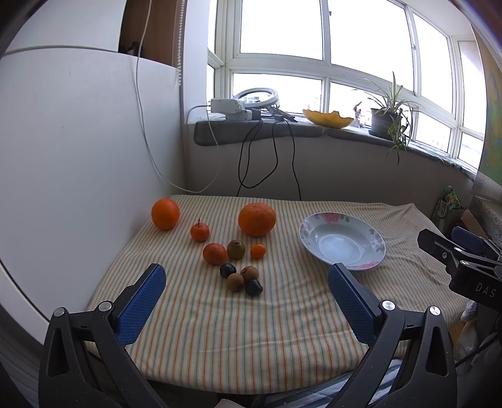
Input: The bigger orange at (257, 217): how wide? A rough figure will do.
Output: 74 millimeters
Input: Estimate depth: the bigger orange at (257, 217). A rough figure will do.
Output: 364 millimeters
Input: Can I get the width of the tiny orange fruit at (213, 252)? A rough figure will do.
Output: 40 millimeters
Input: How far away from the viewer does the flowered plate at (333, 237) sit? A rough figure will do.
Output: 370 millimeters
